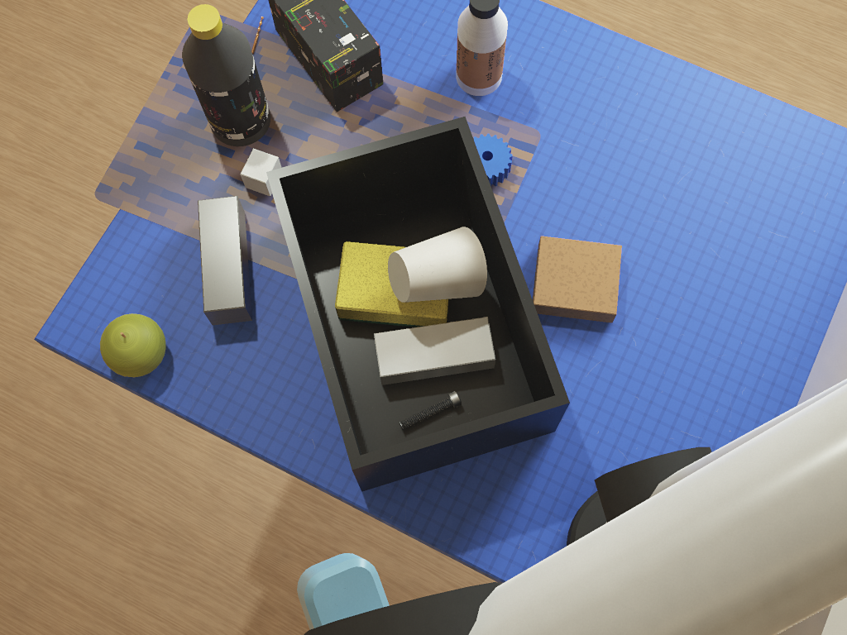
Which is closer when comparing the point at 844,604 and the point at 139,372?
the point at 844,604

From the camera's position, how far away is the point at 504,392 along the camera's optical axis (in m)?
1.019

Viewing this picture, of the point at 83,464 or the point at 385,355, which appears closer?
the point at 385,355

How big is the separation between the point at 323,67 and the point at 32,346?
1141 mm

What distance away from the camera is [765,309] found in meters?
1.047

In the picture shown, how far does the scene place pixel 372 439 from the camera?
1.005m

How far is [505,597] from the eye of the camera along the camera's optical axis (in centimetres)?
45.0

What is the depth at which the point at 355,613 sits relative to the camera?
0.592 m

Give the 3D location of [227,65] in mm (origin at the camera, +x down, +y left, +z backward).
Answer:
(-244, 190, -983)

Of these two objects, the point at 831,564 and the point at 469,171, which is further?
the point at 469,171

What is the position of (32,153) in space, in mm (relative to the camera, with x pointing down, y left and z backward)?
(-337, 802, -2081)

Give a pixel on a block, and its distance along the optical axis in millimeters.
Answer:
[434,350], 1000 millimeters

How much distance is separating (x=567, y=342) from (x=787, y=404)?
0.743 ft

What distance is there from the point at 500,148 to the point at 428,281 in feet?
0.696

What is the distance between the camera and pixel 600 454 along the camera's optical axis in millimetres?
1001

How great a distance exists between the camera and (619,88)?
1133mm

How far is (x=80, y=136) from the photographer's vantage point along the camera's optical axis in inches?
82.38

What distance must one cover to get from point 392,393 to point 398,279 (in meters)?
0.125
